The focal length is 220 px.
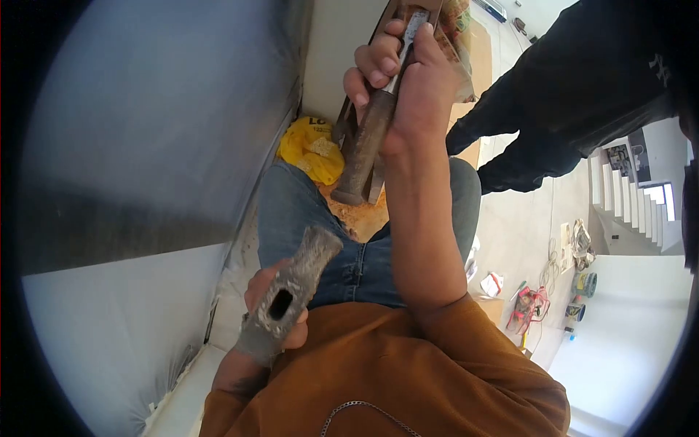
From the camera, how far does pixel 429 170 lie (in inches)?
7.22

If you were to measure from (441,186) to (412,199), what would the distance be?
0.097ft

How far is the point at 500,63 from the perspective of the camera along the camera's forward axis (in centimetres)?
147.6

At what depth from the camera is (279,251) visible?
453 millimetres

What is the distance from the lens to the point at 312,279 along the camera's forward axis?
0.387 ft

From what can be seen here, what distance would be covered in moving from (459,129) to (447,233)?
0.803m

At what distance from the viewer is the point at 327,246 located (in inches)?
4.97

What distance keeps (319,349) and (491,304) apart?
1.083m

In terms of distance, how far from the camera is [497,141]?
1.332m

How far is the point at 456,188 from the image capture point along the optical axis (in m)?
0.451

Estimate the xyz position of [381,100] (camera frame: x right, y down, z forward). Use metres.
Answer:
(0.017, -0.088, 0.152)

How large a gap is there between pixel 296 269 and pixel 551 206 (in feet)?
7.965

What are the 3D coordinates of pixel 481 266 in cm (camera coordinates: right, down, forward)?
(78.5, 31.9, 125.2)

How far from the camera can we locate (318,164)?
3.327ft

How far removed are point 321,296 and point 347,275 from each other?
0.067 metres

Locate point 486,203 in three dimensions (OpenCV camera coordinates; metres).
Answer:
(0.822, -0.089, 1.276)

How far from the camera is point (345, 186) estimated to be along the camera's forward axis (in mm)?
166
